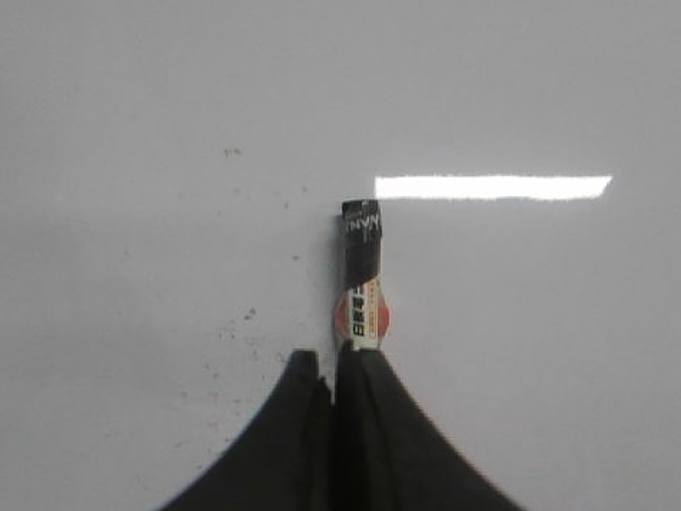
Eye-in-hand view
Question: What's the depth of the point at (472, 201) in this frame (meters)? Roughly is fine. Answer in a sentence.
Answer: It's 0.39 m away.

Question: What's the camera depth reading for the black labelled marker near (364, 279) (meters)? Roughly is fine. Answer in a sentence.
Answer: The depth is 0.36 m.

Question: how far between the black labelled marker near (364, 279) and the point at (301, 301)
Give it in meters. Roughly is fine. Tell me briefly.
Answer: About 0.05 m.

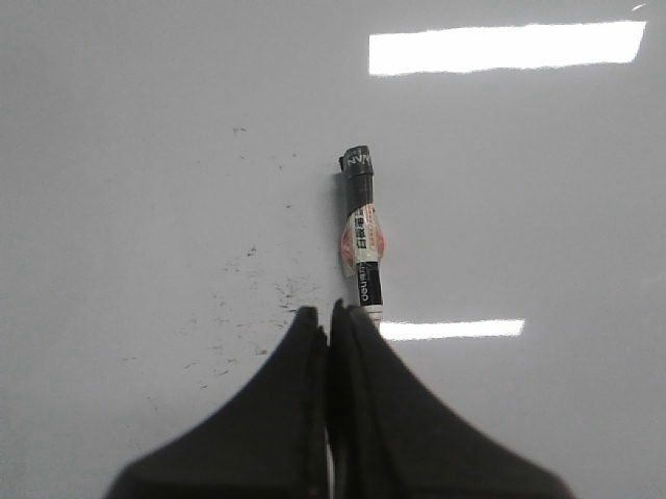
Question: What's the depth of the marker near (361, 233) in this frame (meters)? Roughly is fine. Answer in a sentence.
Answer: It's 0.33 m away.

Question: What's the camera depth reading for the point at (119, 390) (meters)? Roughly is fine. Answer in a sentence.
Answer: The depth is 0.33 m.

Question: how far between the point at (581, 20) and the marker near (361, 233)
Give it in meters. Roughly is fine. Tell me briefly.
Answer: About 0.25 m.

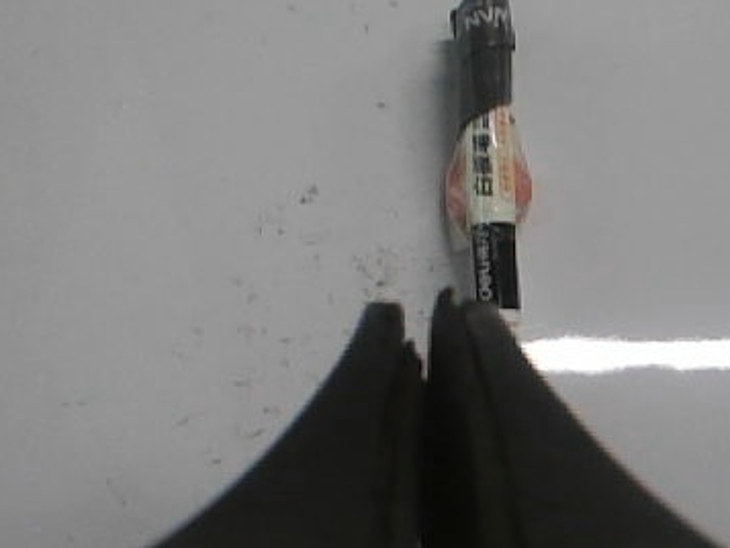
Question: What's the depth of the black marker near (489, 138) in this frame (meters)? Roughly is fine. Answer in a sentence.
Answer: It's 0.33 m away.

Question: What's the camera depth reading for the board near (88, 7) (meters)? Roughly is fine. Answer in a sentence.
Answer: The depth is 0.37 m.

Question: how far between the black marker near (489, 138) and the board near (88, 7)
Give it in meters. Roughly is fine. Tell me briefly.
Answer: About 0.16 m.

